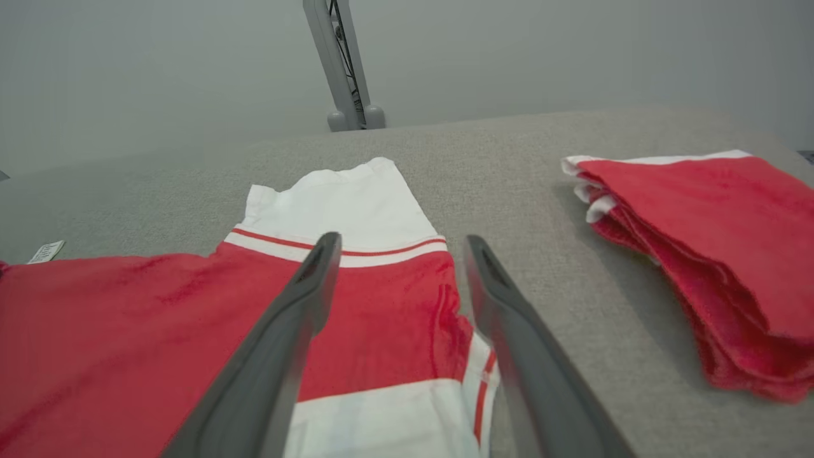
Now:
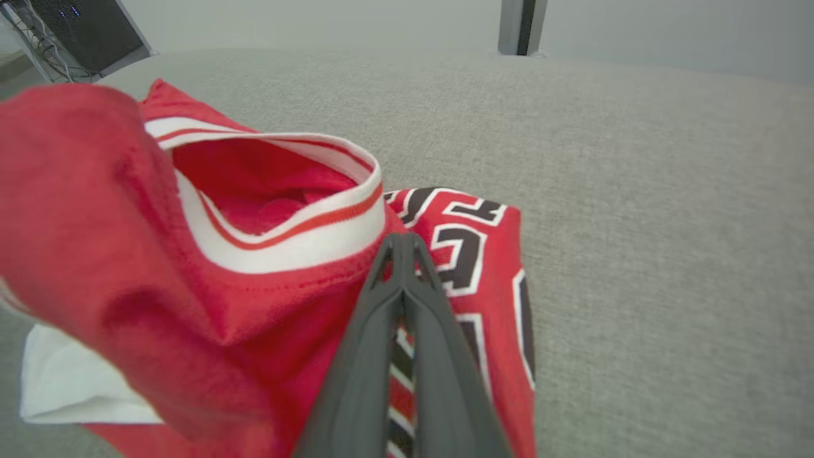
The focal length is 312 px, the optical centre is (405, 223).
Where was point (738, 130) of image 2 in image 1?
[462, 184]
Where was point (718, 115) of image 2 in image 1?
[451, 172]
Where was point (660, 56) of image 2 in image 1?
[468, 87]
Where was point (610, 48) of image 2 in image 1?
[428, 88]
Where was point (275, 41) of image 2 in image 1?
[123, 137]
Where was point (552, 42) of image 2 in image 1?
[380, 92]
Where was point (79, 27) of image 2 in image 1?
out of view
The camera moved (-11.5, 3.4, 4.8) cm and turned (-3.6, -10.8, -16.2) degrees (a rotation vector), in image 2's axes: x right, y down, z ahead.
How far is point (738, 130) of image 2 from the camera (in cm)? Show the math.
Same point in image 1: (462, 184)
Lens distortion: too large to triangulate
Depth ≈ 19.3 cm
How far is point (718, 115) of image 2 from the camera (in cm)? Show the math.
Same point in image 1: (451, 172)
Lens distortion: too large to triangulate
Depth ≈ 20.6 cm
